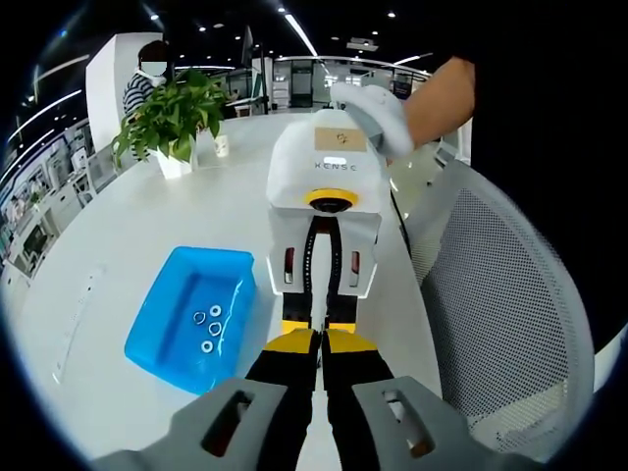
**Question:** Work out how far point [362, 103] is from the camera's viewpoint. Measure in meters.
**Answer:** 0.093 meters.

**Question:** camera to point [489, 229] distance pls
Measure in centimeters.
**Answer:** 19.8 centimeters.

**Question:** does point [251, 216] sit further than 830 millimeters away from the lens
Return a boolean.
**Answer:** False

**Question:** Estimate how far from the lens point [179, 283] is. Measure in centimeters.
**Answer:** 23.3 centimeters.

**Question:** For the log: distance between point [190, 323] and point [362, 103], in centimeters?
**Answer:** 27.9 centimeters.

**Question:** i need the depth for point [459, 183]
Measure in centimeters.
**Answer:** 25.6 centimeters.

